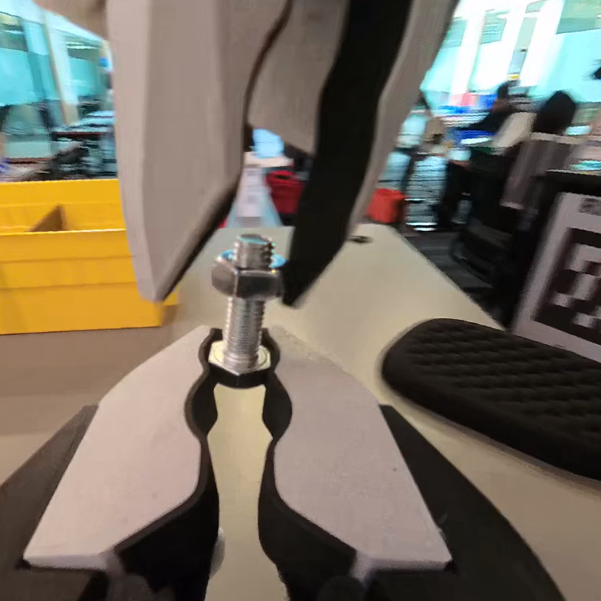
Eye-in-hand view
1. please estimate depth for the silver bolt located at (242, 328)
10.0 cm.
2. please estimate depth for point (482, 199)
255.4 cm.
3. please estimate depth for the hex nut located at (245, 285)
9.4 cm.
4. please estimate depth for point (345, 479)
7.3 cm.
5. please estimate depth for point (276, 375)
10.1 cm.
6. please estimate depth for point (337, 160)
10.2 cm.
